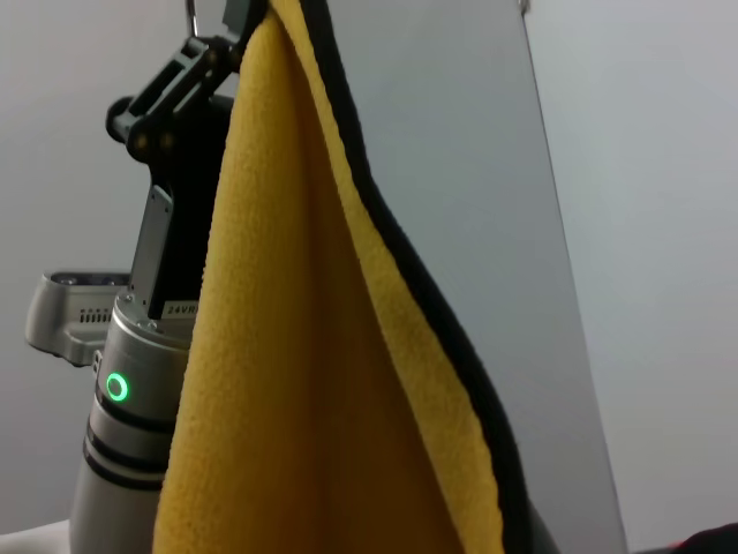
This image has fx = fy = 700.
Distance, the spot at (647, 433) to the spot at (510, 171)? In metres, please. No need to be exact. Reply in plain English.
From the spot at (647, 433) to the spot at (510, 171) it is 0.31 m.
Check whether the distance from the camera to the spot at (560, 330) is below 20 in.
No
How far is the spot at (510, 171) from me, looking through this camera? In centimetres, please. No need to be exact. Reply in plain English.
Seen from the camera, the spot at (510, 171) lies at a depth of 77 cm.
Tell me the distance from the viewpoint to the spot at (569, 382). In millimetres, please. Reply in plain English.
The range from the camera to the spot at (569, 382) is 729 mm.
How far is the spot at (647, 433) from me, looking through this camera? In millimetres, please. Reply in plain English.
The depth of the spot at (647, 433) is 708 mm.
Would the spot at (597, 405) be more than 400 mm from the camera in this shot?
Yes
